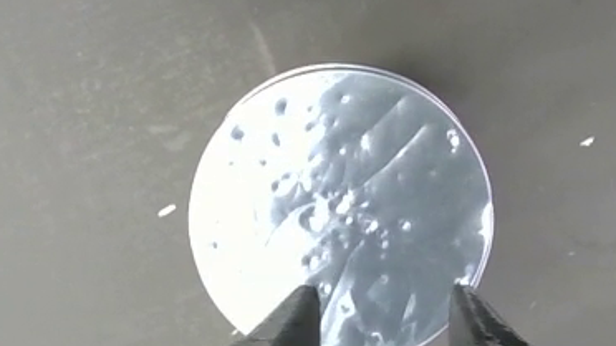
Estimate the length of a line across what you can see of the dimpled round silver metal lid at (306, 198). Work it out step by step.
True size ≈ 8.3 cm
Edges: (204, 155), (480, 271)
Size in the image = √((480 − 204)² + (271 − 155)²) = 299 px
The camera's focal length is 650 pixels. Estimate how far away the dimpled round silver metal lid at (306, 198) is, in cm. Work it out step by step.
Depth = focal length × true size ÷ size in the image = 650 × 8.3 ÷ 299 = 18.0 cm
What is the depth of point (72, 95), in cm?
26.5
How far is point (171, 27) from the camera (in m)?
0.263
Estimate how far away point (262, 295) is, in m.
0.182
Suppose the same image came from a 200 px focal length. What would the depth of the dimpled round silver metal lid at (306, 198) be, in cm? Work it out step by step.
Depth = focal length × true size ÷ size in the image = 200 × 8.3 ÷ 299 = 5.6 cm
